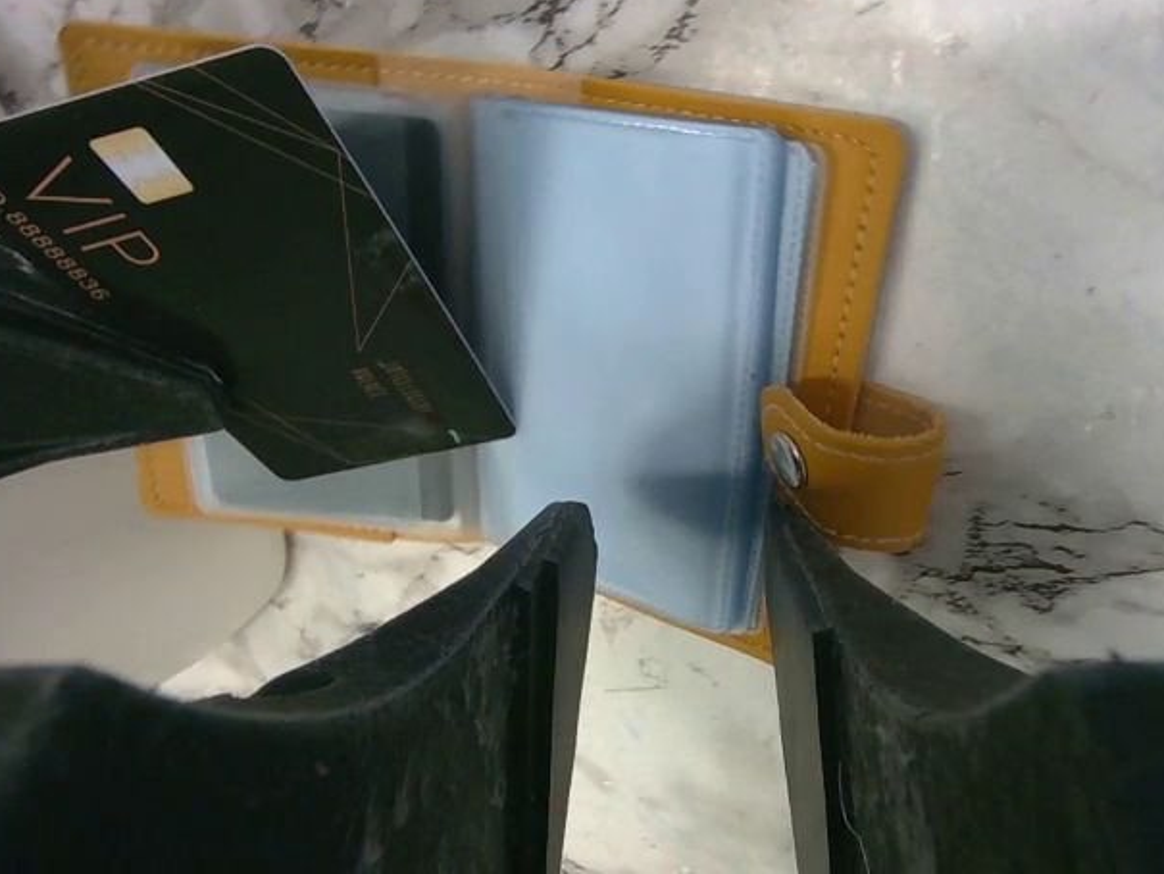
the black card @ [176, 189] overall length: 8.3 centimetres
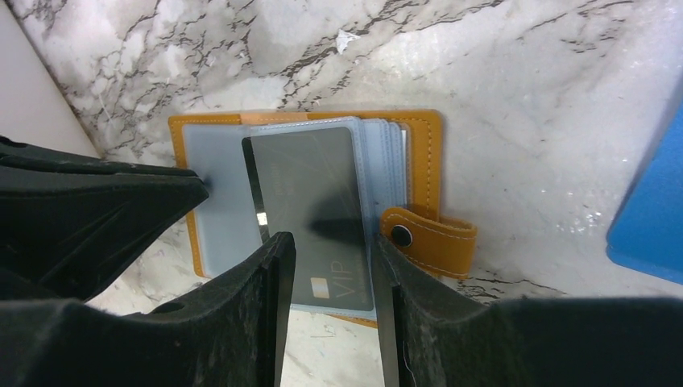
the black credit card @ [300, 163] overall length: 8.6 centimetres
